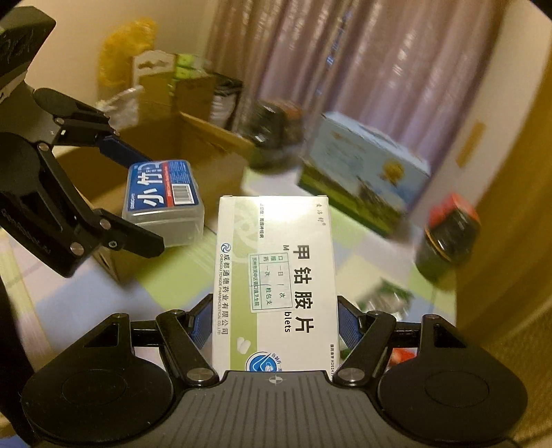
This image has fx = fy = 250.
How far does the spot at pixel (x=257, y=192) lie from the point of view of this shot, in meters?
The estimated depth of the spot at pixel (x=257, y=192) from the camera is 0.597 m.
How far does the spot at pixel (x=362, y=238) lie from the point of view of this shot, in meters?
The estimated depth of the spot at pixel (x=362, y=238) from the camera is 0.582 m.
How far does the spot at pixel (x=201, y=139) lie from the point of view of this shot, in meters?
The estimated depth of the spot at pixel (x=201, y=139) from the camera is 0.534 m.
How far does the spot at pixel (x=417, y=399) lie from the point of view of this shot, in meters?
The estimated depth of the spot at pixel (x=417, y=399) from the camera is 0.043 m.
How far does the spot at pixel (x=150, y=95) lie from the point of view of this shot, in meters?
The estimated depth of the spot at pixel (x=150, y=95) from the camera is 1.041 m.
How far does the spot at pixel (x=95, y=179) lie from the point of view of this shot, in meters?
The estimated depth of the spot at pixel (x=95, y=179) from the camera is 0.405 m.
